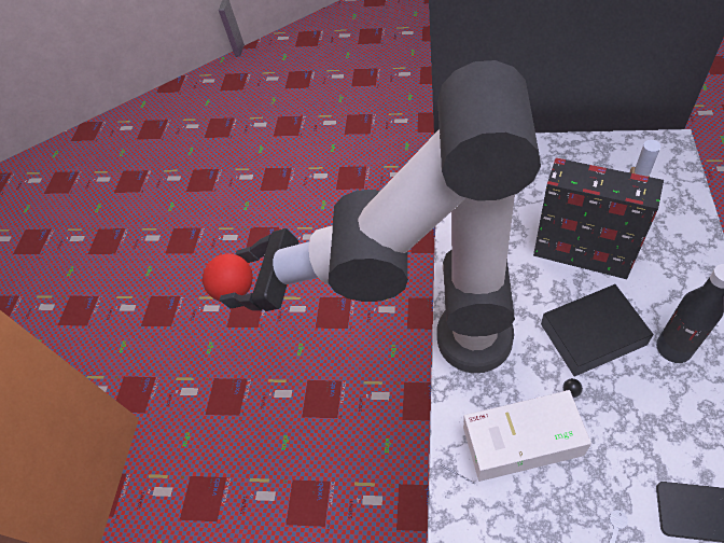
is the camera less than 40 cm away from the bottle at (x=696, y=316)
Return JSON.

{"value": false}

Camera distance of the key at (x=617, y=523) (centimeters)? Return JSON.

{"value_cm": 84.2}

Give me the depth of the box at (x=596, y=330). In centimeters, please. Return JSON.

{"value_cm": 97.4}

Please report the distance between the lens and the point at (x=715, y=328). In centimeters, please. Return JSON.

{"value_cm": 99.0}

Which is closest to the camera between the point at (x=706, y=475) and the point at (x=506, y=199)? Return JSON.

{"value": "point at (x=506, y=199)"}

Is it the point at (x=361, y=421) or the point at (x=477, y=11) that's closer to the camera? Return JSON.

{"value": "point at (x=477, y=11)"}

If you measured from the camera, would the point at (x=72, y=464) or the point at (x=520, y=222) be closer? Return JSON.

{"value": "point at (x=520, y=222)"}

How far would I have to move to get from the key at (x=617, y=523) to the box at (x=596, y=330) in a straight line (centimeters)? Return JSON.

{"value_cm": 30.1}

